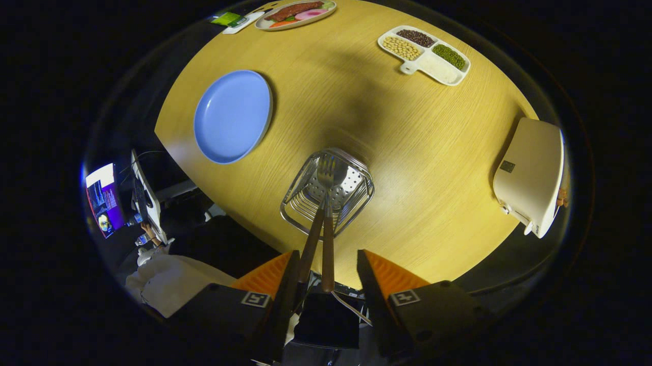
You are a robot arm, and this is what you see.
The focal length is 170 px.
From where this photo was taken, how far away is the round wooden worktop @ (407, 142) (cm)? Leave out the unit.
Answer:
21.5
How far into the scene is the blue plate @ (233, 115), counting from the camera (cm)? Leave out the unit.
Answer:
26.1
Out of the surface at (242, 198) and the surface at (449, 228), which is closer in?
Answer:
surface at (449, 228)
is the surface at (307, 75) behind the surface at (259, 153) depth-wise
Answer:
nope
